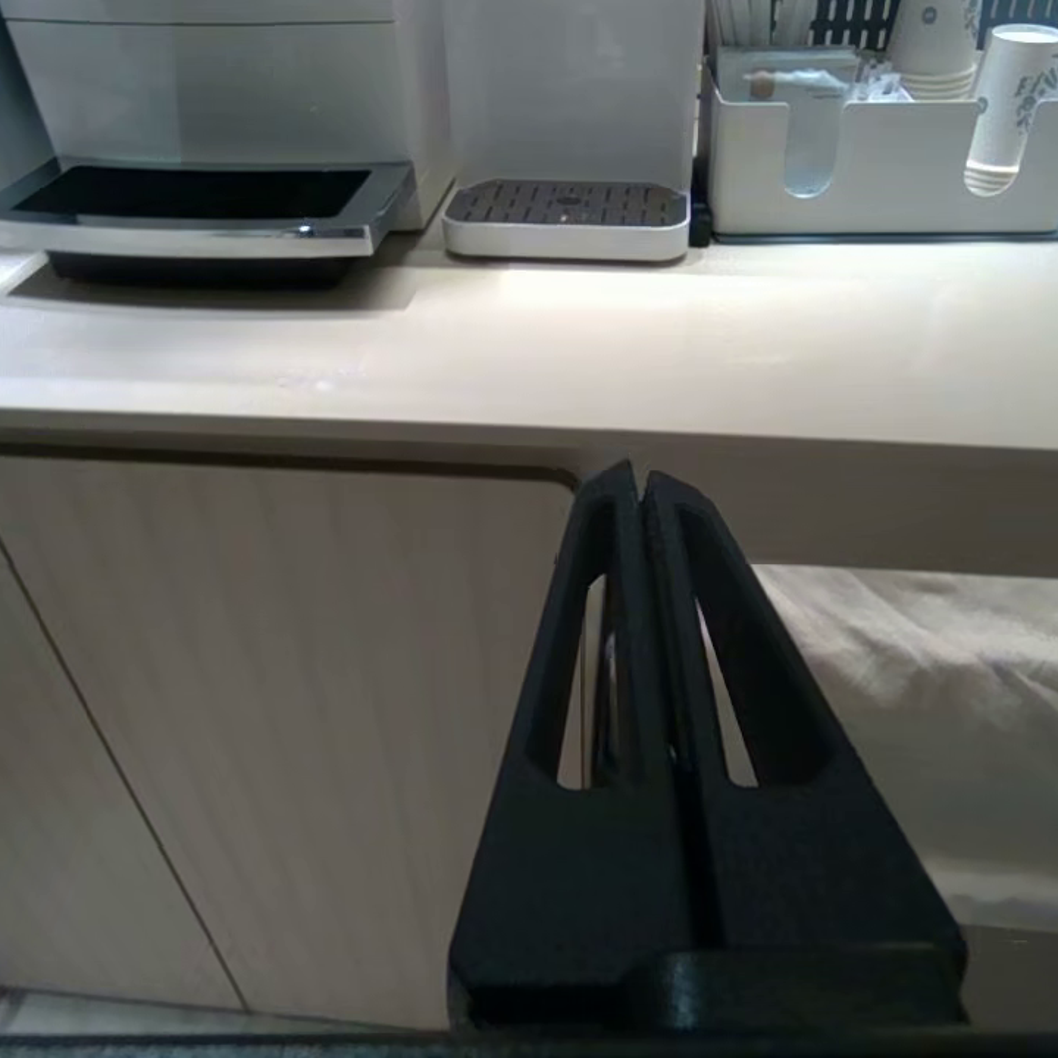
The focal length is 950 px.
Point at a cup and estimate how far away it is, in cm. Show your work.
Position in the image: (926, 53)
Edges: (889, 49), (976, 49)
Apparent size = 976 - 889 = 87 px
Actual size ≈ 6.5 cm
Distance = focal length · actual size / apparent size = 950 · 6.5 / 87 = 71.0 cm
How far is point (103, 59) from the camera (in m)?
0.706
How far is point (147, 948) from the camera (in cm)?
107.4
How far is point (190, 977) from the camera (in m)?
1.113
